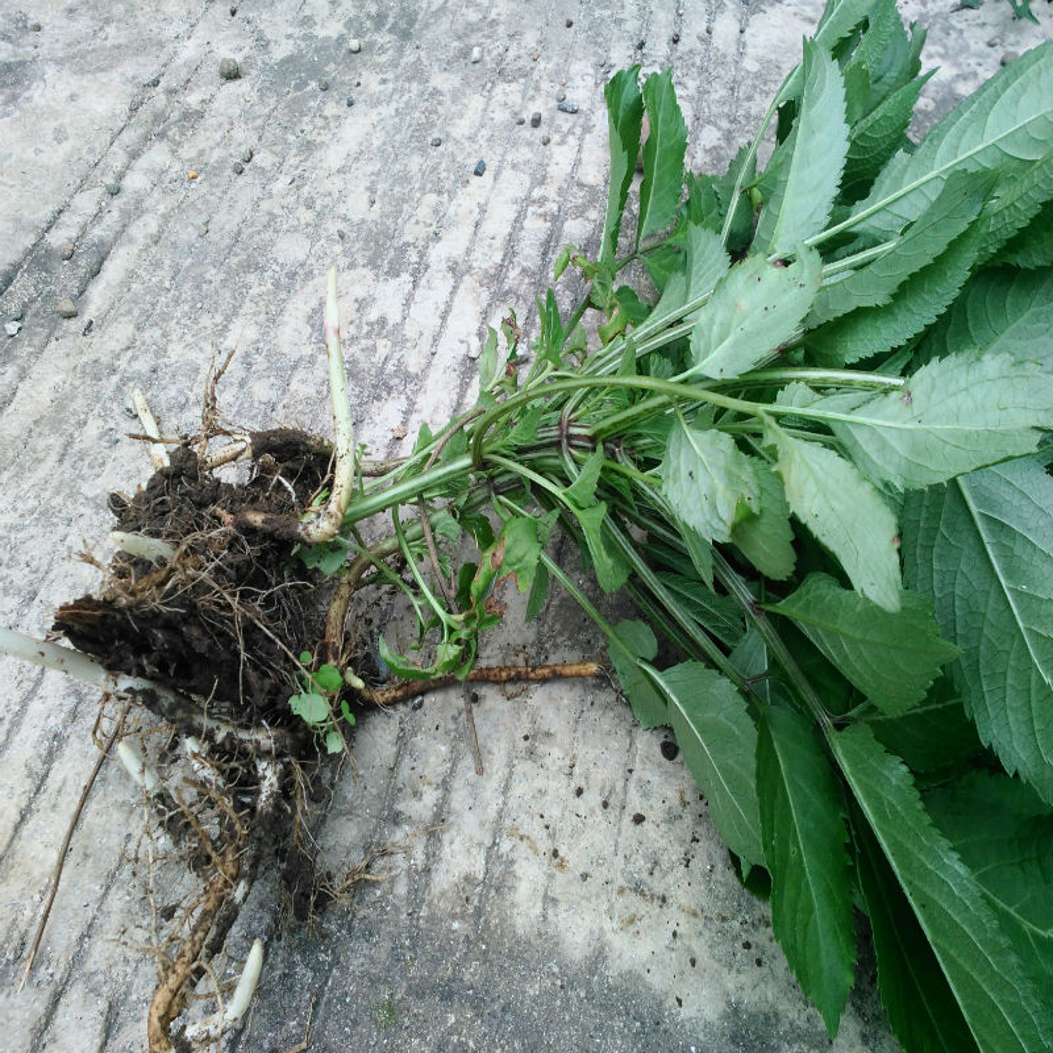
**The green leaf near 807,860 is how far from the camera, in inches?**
15.1 in

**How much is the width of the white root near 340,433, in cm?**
0.6 cm

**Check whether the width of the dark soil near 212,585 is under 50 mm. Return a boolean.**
false

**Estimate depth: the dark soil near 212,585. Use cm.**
42.0 cm

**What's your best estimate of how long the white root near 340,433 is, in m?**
0.095 m

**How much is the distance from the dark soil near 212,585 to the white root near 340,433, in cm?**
6.9 cm

